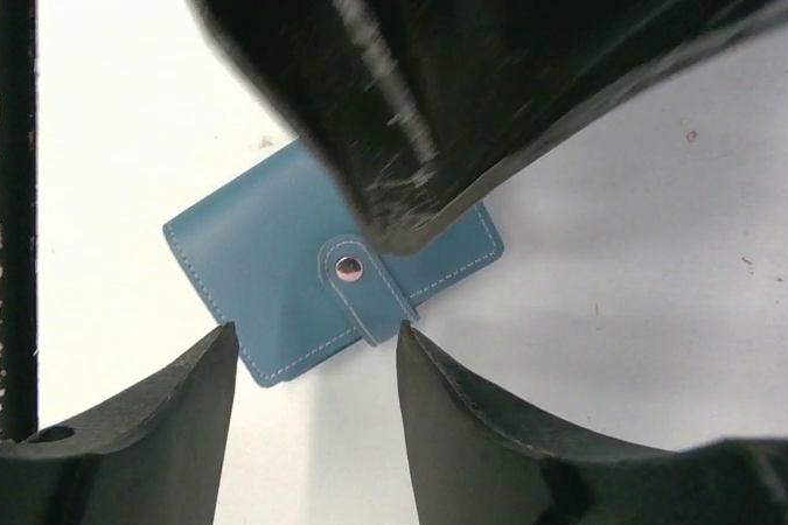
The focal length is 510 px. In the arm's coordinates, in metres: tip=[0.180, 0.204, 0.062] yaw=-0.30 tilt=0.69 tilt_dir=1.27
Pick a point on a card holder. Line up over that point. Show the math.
Card holder: pixel (286, 273)
Going straight down, the gripper lands at: (315, 306)
Gap right in the image ≈ -0.010 m
Gap up in the image ≈ 0.012 m
Image right, in the arm's axes = (cos(yaw), sin(yaw)) = (cos(-0.30), sin(-0.30)) = (0.955, -0.296)
Image up, in the arm's axes = (-sin(yaw), cos(yaw)) = (0.296, 0.955)
Move = gap right × image right + gap up × image up = -0.010 × (0.955, -0.296) + 0.012 × (0.296, 0.955) = (-0.006, 0.014) m
New position = tip + move = (0.180, 0.204) + (-0.006, 0.014) = (0.174, 0.218) m
Distance to move = √((-0.006)² + 0.014²) = 0.015 m
Lined up before moving (within 0.02 m)? 0.015 < 0.02, so yes
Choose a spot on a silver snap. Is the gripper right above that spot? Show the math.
Silver snap: pixel (348, 267)
Going straight down, the gripper lands at: (315, 306)
Gap right in the image ≈ 0.012 m
Gap up in the image ≈ 0.014 m
Image right, in the arm's axes = (cos(yaw), sin(yaw)) = (cos(-0.30), sin(-0.30)) = (0.955, -0.296)
Image up, in the arm's axes = (-sin(yaw), cos(yaw)) = (0.296, 0.955)
Move = gap right × image right + gap up × image up = 0.012 × (0.955, -0.296) + 0.014 × (0.296, 0.955) = (0.016, 0.010) m
New position = tip + move = (0.180, 0.204) + (0.016, 0.010) = (0.196, 0.214) m
Distance to move = √(0.016² + 0.010²) = 0.019 m
Lined up (within 0.02 m)? 0.019 < 0.02, so yes
